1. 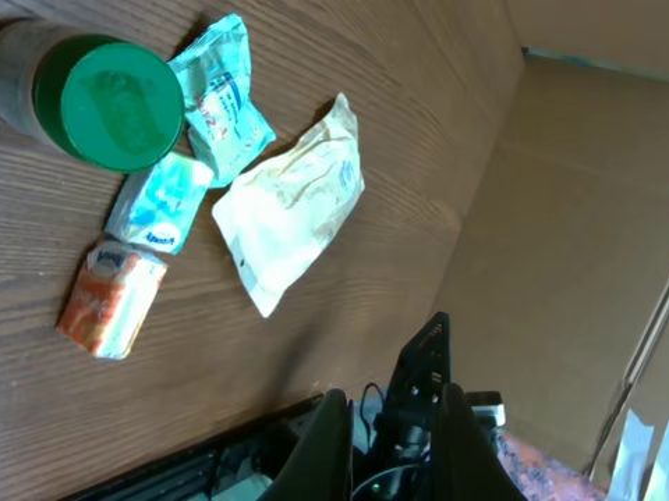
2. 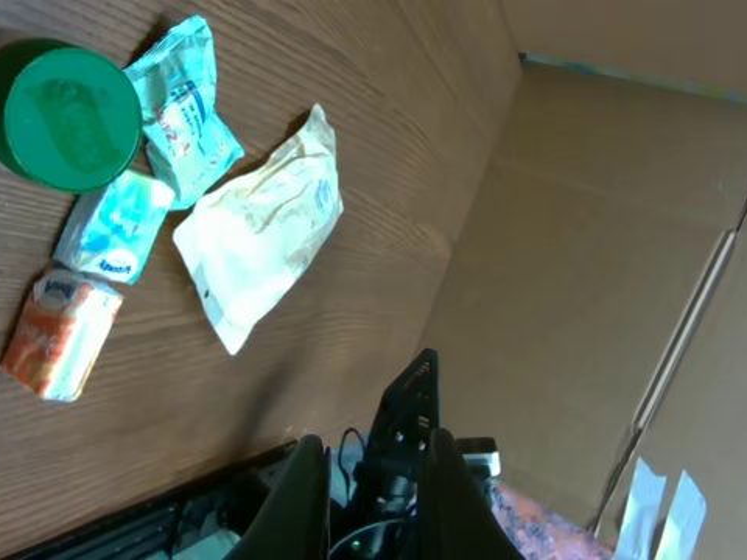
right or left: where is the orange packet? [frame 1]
left

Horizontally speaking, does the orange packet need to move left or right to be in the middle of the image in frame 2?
right

